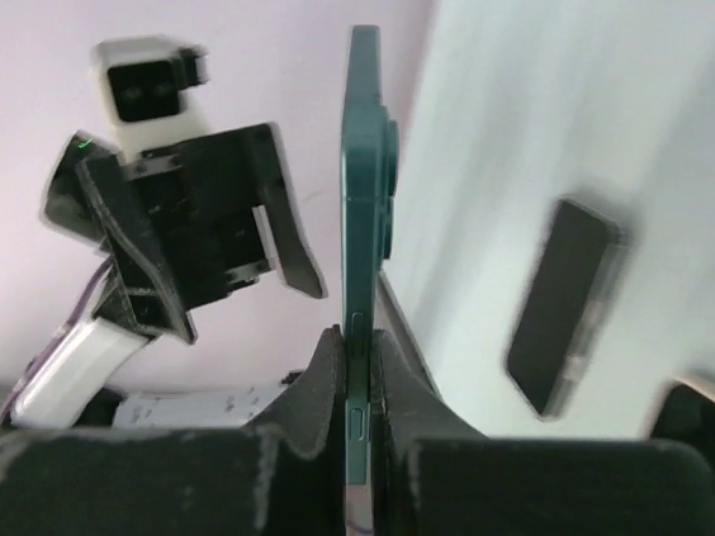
(1) Estimate the distance that separates the spot at (x=119, y=413) and the spot at (x=708, y=352).
[A] 105.5 cm [B] 199.5 cm [C] 55.8 cm [D] 29.5 cm
Solution: C
(2) Based on this photo, what's the distance between the spot at (x=179, y=115) and the spot at (x=640, y=18)?
[A] 16.3 cm [B] 28.7 cm
Solution: B
(3) Which of the spot at (x=659, y=288) and the spot at (x=119, y=413) is at the front, depth-wise?
[A] the spot at (x=659, y=288) [B] the spot at (x=119, y=413)
Solution: A
(4) Out of the spot at (x=179, y=115) and the spot at (x=29, y=65), which is closer in?
[A] the spot at (x=29, y=65) [B] the spot at (x=179, y=115)
Solution: B
(5) What's the distance to the spot at (x=640, y=18) from the camera position?
[A] 29.6 cm [B] 51.4 cm [C] 17.1 cm [D] 89.3 cm
Solution: A
(6) Which is at less depth: the spot at (x=708, y=352) or the spot at (x=464, y=228)?
[A] the spot at (x=464, y=228) [B] the spot at (x=708, y=352)
Solution: B
